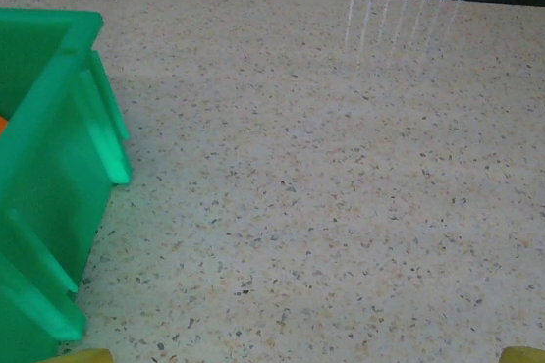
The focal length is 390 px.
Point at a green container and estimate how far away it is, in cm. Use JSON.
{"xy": [54, 166], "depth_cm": 14.7}
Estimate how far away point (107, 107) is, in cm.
18.5
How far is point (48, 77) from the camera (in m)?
0.14
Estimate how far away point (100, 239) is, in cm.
19.4
